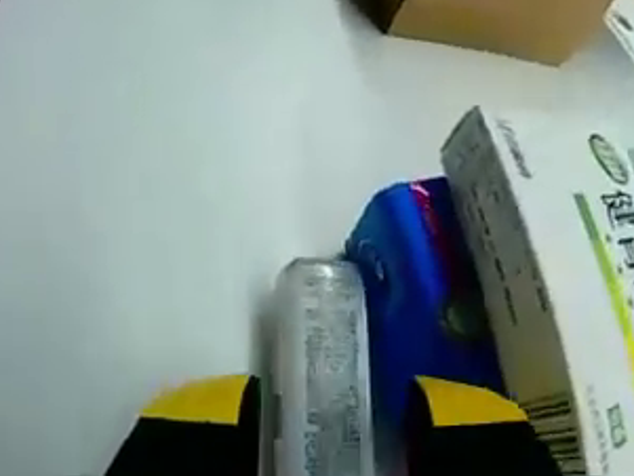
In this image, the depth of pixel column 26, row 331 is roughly 14.2 cm.
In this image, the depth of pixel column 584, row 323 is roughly 9.3 cm.
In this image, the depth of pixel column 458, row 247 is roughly 12.9 cm.
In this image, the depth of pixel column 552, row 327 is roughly 9.2 cm.
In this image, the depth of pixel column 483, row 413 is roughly 9.0 cm.
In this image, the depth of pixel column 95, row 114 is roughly 18.6 cm.
